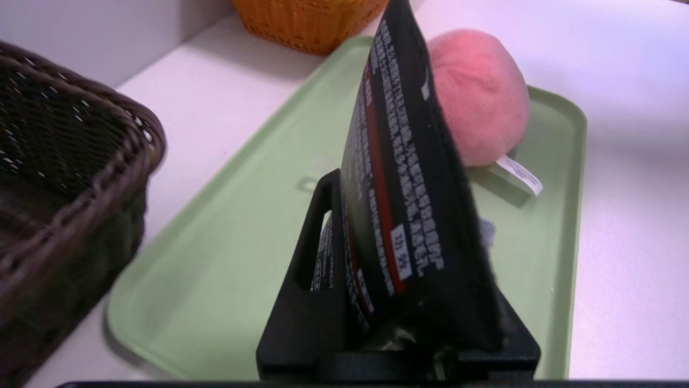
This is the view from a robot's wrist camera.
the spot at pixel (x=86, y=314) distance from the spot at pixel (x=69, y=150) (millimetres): 103
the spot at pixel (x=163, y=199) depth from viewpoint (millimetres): 272
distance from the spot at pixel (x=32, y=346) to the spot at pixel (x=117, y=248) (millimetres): 58
